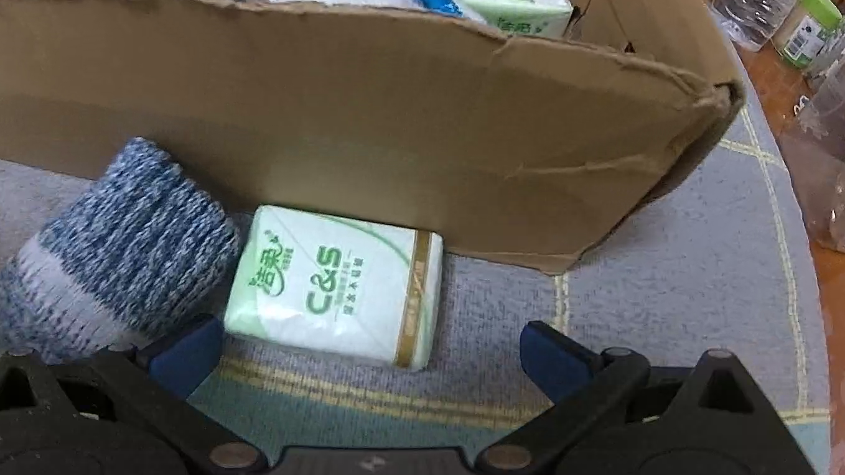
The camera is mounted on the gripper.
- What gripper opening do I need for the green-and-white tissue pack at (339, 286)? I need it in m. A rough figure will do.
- 0.04m
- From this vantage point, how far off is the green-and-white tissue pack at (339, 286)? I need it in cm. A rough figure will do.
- 14cm
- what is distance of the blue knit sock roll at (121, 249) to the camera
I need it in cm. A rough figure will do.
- 12cm
